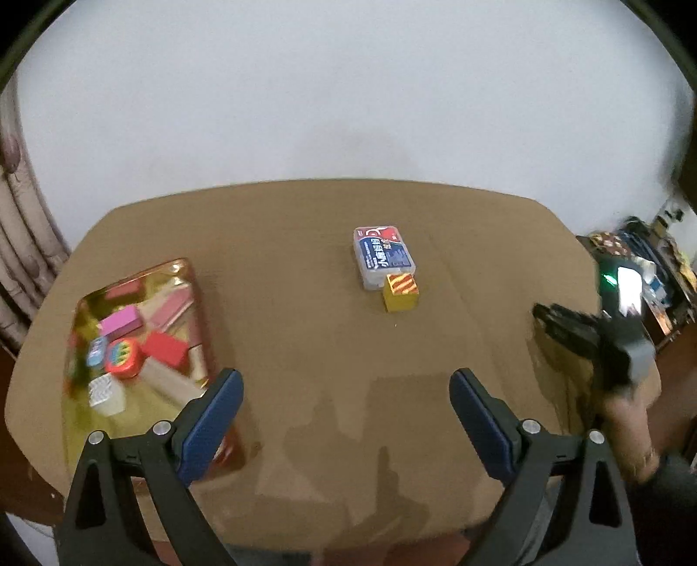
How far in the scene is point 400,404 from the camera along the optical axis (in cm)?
22.2

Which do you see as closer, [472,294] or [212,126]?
[472,294]

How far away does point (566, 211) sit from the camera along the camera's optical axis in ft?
1.79

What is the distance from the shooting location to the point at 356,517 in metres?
0.16

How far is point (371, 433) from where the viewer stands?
204 mm

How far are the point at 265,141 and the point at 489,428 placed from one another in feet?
1.82

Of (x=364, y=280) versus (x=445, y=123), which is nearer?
(x=364, y=280)

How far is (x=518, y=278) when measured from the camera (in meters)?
0.34

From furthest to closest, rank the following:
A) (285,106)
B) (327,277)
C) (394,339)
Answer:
(285,106) → (327,277) → (394,339)

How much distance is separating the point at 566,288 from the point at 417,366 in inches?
12.63

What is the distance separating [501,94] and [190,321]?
651 mm

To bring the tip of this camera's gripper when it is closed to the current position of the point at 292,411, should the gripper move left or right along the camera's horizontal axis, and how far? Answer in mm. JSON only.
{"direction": "left", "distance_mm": 45}

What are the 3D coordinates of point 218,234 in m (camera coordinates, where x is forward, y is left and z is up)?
(0.368, 0.192, 0.097)

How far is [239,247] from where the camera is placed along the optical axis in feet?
1.14

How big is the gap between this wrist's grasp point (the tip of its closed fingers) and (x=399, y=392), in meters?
0.12

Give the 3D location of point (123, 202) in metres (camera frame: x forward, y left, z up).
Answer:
(0.494, 0.585, 0.253)

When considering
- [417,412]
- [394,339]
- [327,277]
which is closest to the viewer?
[417,412]

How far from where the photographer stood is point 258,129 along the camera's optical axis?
42.6 centimetres

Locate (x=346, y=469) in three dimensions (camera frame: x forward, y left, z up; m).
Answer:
(0.182, -0.001, -0.137)

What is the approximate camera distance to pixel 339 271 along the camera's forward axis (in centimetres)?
32.5

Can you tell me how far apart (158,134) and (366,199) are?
18.68 inches

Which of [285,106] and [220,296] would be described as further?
[285,106]

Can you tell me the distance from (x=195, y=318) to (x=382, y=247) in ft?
0.73

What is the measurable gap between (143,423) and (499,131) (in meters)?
0.74

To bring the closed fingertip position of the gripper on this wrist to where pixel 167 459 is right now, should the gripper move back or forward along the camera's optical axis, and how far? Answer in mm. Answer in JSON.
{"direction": "back", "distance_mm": 79}

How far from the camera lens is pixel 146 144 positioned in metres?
0.40

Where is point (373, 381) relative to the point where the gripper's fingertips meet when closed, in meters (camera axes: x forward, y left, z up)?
(0.104, -0.025, -0.041)
